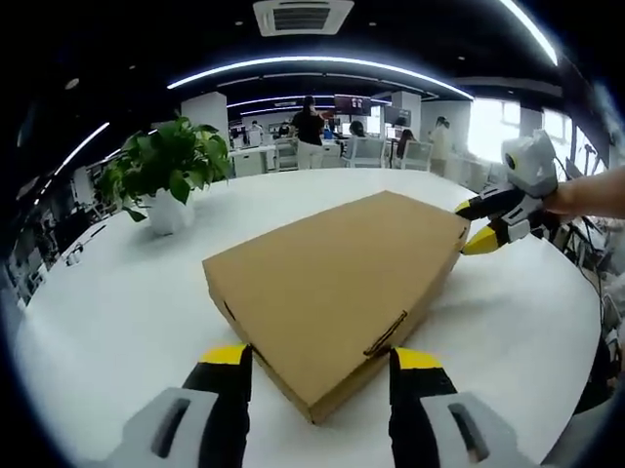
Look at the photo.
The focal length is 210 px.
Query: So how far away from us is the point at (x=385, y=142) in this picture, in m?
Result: 2.322 metres.
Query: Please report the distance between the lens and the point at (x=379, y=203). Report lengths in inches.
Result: 10.7 inches.
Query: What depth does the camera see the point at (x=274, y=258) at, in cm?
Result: 15.7 centimetres.
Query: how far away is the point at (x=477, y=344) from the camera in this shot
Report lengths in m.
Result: 0.173 metres.
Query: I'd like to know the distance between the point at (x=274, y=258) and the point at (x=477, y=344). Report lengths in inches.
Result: 9.5 inches.
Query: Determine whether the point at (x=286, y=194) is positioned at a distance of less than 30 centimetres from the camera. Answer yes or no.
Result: No.
